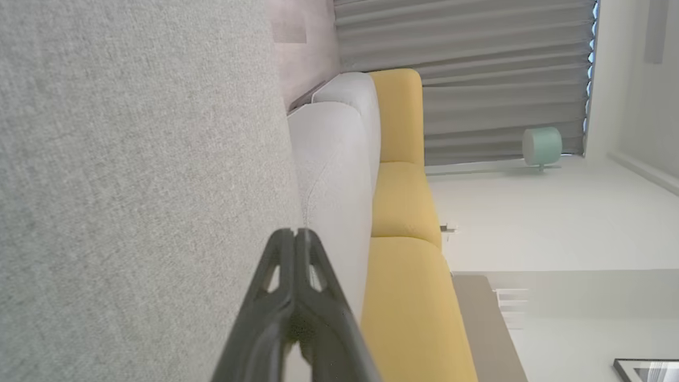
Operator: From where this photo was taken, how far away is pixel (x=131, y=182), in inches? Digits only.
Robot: 5.9
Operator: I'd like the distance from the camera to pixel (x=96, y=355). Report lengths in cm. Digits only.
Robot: 12.8
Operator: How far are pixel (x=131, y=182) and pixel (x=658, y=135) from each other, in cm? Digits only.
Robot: 379.0
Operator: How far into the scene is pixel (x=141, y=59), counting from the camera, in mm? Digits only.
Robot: 162
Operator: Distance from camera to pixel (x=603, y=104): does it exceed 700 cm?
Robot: No
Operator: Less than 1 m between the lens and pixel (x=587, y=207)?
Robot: No
